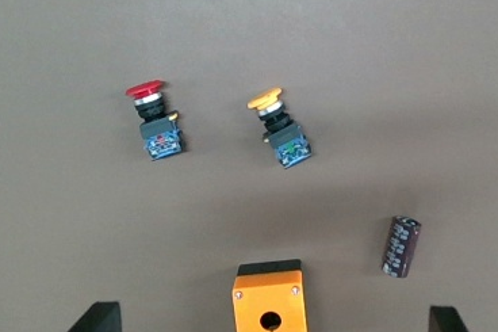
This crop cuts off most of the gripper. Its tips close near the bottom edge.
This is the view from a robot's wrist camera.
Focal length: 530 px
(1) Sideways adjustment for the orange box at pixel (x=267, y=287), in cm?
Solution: 3.4 to the left
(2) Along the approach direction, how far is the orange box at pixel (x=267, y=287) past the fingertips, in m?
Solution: 0.354
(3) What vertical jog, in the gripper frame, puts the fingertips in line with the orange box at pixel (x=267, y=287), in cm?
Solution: 14.4 down
